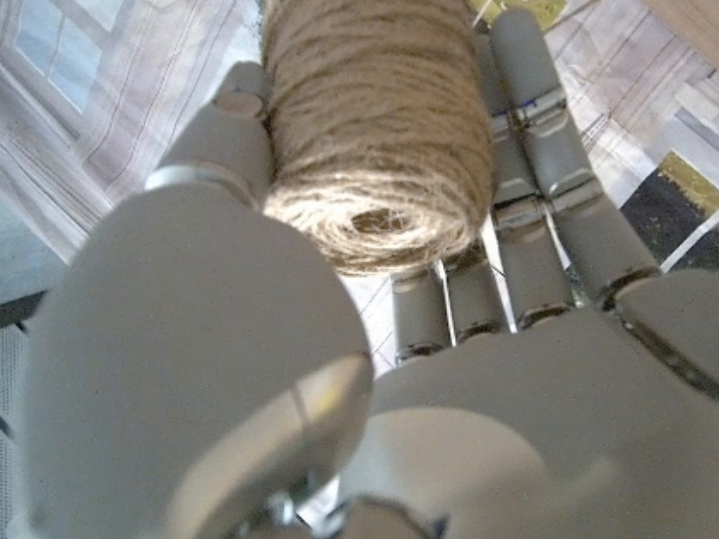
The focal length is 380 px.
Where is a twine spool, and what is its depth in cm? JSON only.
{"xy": [380, 120], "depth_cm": 8.6}
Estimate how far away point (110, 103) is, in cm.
61.8
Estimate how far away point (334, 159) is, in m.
0.086
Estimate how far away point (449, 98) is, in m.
0.091
